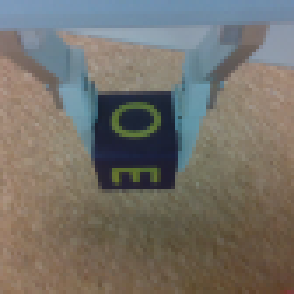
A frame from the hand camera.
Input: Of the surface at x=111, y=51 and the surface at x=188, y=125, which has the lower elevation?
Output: The surface at x=111, y=51 is lower.
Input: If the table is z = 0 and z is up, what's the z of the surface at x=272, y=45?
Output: Its height is 0.018 meters.
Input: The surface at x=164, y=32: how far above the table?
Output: It's 0.016 meters up.
